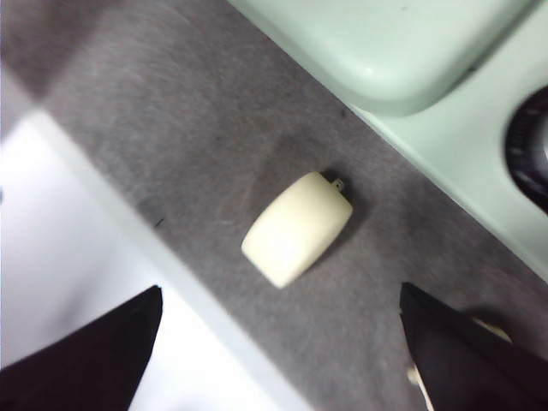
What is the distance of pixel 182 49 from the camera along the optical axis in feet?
0.847

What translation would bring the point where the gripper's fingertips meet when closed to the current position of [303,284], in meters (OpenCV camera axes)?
(0.013, 0.019, 0.112)

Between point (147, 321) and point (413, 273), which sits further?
point (413, 273)

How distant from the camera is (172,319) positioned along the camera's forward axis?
0.264 metres

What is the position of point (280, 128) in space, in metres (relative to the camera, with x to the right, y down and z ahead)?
(0.000, -0.047, 0.238)

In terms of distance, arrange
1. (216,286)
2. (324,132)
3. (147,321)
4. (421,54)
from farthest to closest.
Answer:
1. (216,286)
2. (324,132)
3. (421,54)
4. (147,321)

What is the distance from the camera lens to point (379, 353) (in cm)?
22.2

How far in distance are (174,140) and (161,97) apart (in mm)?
32

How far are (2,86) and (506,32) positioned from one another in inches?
13.76

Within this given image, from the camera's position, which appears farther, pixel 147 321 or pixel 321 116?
pixel 321 116

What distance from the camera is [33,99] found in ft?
0.978

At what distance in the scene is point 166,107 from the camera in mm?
263

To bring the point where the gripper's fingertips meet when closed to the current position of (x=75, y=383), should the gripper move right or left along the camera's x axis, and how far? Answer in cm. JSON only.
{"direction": "left", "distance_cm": 4.3}

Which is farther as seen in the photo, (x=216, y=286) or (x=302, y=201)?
(x=216, y=286)

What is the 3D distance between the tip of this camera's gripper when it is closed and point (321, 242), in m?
0.078

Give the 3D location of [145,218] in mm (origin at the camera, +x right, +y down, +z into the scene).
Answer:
(-94, 10, 269)

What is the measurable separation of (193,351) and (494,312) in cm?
18.4

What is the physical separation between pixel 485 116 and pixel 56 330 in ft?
1.040

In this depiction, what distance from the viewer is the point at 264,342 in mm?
244

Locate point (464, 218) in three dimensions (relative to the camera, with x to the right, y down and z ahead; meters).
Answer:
(0.098, 0.008, 0.208)

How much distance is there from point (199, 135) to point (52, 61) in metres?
0.139

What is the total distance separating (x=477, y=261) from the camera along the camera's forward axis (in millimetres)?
206

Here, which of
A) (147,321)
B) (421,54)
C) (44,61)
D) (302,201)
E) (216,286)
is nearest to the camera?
(147,321)

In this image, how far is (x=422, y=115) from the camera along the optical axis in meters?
0.160

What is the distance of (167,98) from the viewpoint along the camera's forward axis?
10.32 inches

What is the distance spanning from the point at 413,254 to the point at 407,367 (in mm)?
64

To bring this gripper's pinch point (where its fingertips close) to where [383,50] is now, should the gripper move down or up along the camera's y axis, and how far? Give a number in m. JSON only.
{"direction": "up", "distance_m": 0.084}
